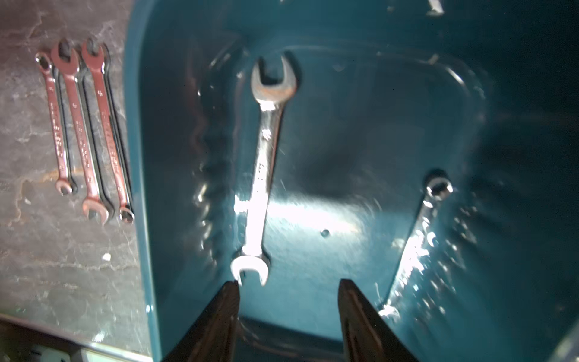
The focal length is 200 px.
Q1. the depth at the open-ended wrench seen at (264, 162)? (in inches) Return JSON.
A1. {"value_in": 5.3}

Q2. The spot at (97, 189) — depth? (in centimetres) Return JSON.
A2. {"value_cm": 16.5}

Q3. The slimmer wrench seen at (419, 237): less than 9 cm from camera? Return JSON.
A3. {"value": false}

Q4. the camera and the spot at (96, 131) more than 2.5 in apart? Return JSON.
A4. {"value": true}

